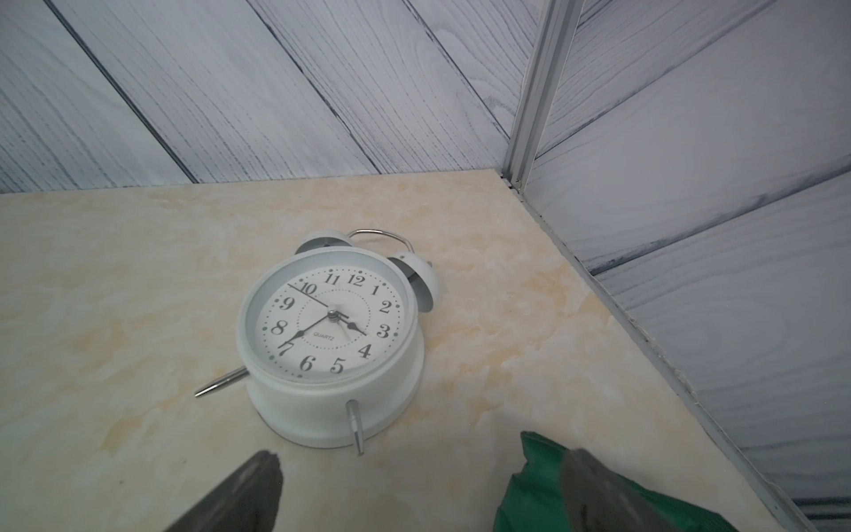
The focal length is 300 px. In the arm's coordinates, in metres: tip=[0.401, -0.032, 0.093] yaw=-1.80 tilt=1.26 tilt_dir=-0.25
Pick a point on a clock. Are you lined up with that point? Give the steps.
Clock: at (329, 335)
Going straight down, the gripper lands at: (412, 511)
Gap right in the image ~ -0.049 m
Gap up in the image ~ 0.065 m
Image right, in the arm's axes = (cos(yaw), sin(yaw)) = (cos(-1.80), sin(-1.80)) = (-0.227, -0.974)
Image up, in the arm's axes = (-sin(yaw), cos(yaw)) = (0.974, -0.227)
Move = gap right * image right + gap up * image up = -0.049 * (-0.227, -0.974) + 0.065 * (0.974, -0.227) = (0.074, 0.033) m
New position = tip + move = (0.401, -0.032) + (0.074, 0.033) = (0.475, 0.001) m
Length of the move = sqrt(0.074**2 + 0.033**2) = 0.081 m
Lined up (within 0.02 m)? 0.081 >= 0.02, so no
